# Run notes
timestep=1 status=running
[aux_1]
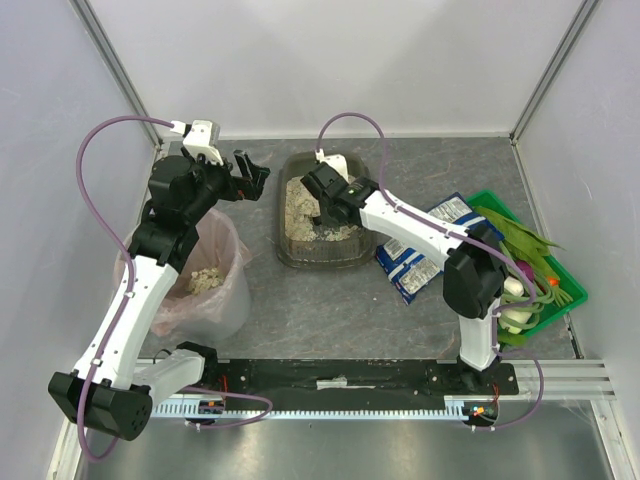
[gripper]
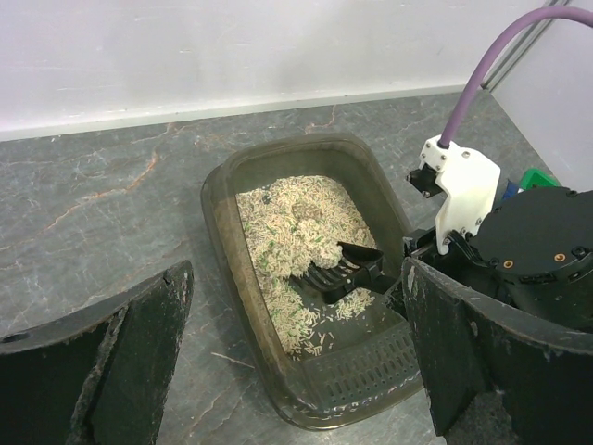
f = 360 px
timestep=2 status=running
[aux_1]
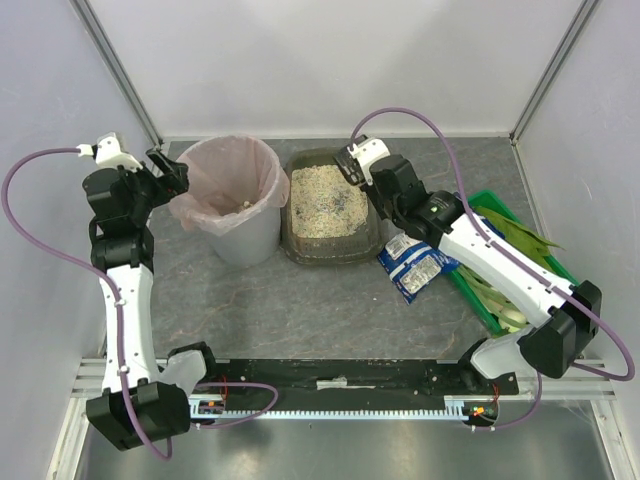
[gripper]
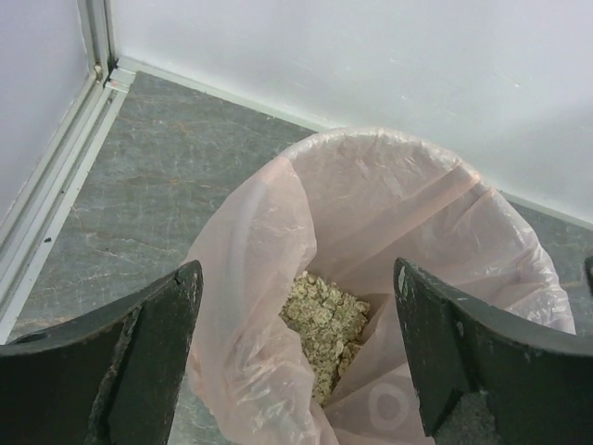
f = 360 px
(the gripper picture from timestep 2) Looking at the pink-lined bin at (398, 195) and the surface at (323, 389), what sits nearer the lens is the pink-lined bin at (398, 195).
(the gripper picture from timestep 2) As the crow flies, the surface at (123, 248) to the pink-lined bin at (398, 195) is 32.2 cm.
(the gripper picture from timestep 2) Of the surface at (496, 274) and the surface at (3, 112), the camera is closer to the surface at (496, 274).
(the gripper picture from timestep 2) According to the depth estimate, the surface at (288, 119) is 61.9 cm from the camera.
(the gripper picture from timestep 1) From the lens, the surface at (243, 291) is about 40.3 cm away.
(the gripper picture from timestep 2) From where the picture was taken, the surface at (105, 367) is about 7.7 cm away.
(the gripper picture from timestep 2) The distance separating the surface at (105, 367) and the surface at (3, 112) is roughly 43.4 cm.
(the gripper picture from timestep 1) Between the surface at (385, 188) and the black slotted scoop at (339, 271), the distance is 13.6 cm.
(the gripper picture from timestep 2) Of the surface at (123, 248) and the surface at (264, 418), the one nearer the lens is the surface at (264, 418).
